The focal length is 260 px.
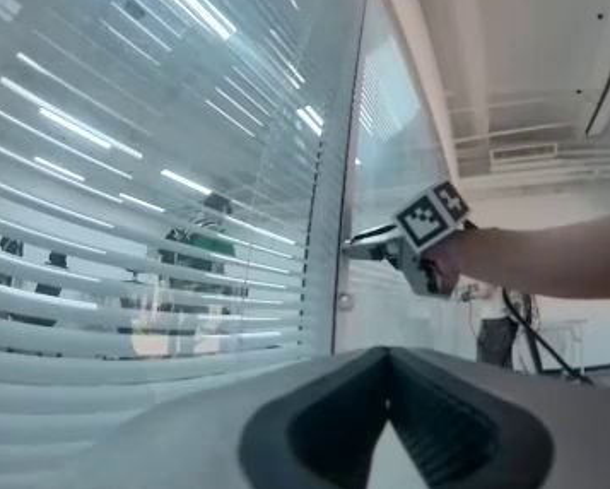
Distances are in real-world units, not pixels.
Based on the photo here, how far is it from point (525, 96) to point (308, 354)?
348.3 centimetres

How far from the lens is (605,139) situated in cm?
168.8

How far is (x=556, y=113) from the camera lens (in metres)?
1.965

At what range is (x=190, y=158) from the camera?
0.832ft

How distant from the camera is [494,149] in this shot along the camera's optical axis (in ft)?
8.265

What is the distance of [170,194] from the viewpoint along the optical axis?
240 millimetres

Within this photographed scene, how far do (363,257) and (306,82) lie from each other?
0.311 metres

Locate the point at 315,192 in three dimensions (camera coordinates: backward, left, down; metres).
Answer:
(-0.413, -0.015, -0.084)

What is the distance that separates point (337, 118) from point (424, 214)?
298mm

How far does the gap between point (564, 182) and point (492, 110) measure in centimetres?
146.0

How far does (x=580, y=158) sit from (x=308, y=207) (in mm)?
3802

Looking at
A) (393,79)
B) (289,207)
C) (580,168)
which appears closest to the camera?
(289,207)

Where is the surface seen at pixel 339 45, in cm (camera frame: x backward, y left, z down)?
(-48.0, -5.5, -44.5)

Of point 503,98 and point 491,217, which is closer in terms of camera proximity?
point 503,98

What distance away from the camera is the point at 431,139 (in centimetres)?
145.3

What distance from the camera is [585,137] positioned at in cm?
190.1

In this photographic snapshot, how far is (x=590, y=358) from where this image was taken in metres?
1.677

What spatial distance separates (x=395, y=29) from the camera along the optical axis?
873 mm

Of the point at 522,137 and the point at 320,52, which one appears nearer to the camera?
the point at 320,52

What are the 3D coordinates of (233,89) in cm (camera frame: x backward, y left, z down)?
(-28.6, 9.5, -18.3)

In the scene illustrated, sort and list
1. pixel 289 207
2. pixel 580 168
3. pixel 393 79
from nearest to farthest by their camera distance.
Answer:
1. pixel 289 207
2. pixel 393 79
3. pixel 580 168

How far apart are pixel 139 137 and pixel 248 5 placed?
10.03 inches

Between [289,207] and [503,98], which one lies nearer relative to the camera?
[289,207]
